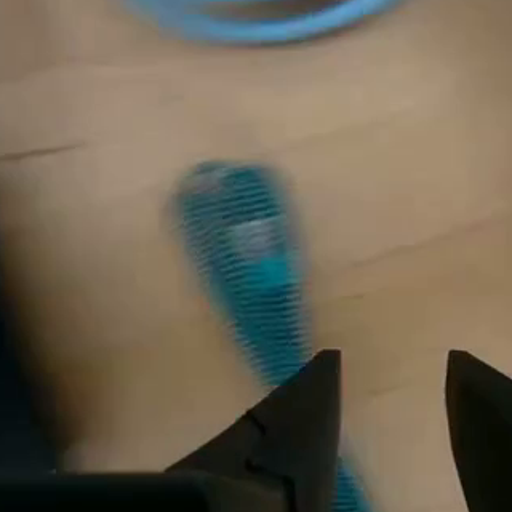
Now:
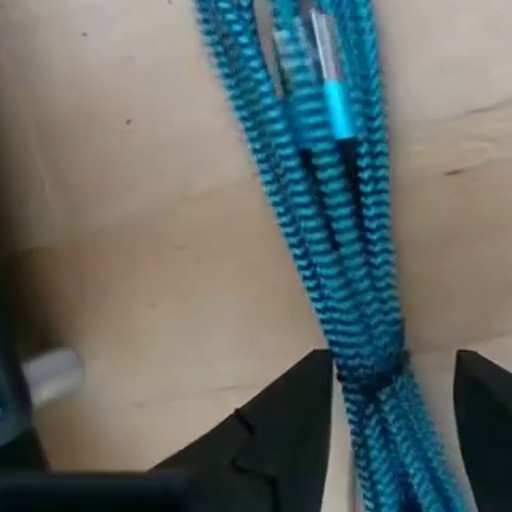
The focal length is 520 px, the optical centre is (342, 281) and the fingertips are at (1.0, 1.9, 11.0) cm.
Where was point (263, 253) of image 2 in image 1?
[217, 365]
